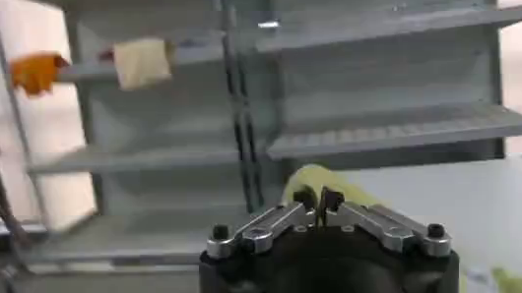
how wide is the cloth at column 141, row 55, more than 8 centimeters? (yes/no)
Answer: yes
